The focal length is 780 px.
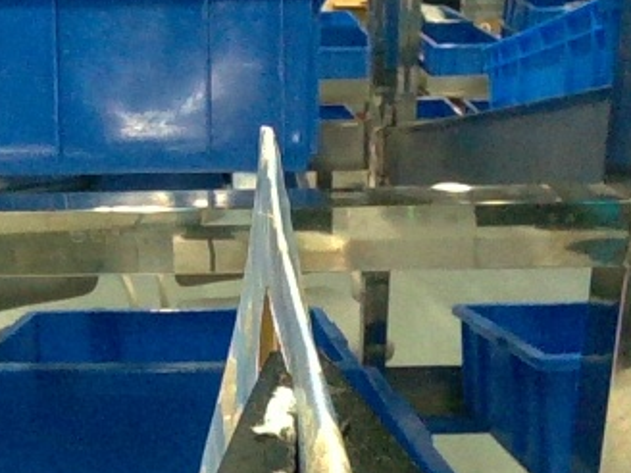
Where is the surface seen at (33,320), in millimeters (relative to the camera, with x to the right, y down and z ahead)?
(-433, 130, 1149)

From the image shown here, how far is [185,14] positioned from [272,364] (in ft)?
2.047

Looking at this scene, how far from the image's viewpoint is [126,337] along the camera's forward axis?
1.179 meters

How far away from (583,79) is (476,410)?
1.762ft

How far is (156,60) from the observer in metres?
0.671

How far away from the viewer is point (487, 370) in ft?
3.716

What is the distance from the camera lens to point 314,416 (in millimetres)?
83

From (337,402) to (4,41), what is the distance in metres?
0.664

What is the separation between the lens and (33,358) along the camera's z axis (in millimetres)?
1122

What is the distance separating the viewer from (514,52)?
1044mm

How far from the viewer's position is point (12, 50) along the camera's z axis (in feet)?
2.157

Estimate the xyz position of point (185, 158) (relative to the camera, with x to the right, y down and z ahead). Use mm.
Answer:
(-118, -70, 688)

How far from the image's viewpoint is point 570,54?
2.943ft

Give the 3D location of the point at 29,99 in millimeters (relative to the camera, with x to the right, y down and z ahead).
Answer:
(-256, -124, 665)

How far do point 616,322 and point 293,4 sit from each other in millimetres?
388

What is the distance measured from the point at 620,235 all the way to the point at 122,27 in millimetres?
445

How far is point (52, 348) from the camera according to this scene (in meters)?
1.173

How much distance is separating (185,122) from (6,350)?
0.513 meters
